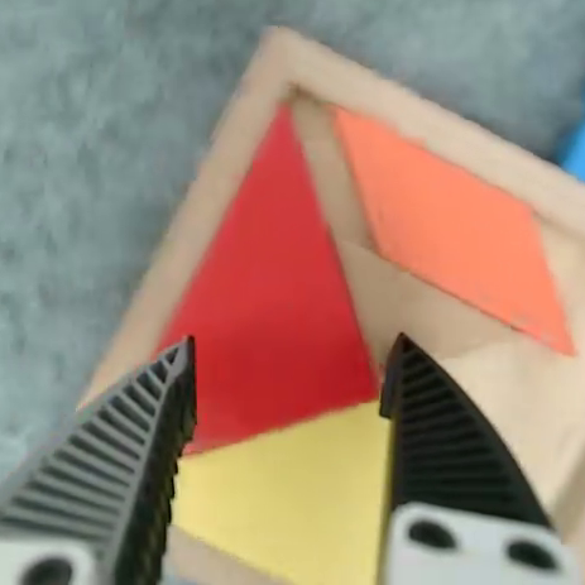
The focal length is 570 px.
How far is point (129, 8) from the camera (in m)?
0.115
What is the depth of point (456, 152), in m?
0.116
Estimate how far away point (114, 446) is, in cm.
9.3
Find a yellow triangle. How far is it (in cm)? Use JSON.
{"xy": [283, 497], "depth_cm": 12.5}
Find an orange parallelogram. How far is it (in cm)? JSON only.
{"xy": [447, 231], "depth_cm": 11.7}
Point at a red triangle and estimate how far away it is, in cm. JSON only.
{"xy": [264, 307], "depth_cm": 11.9}
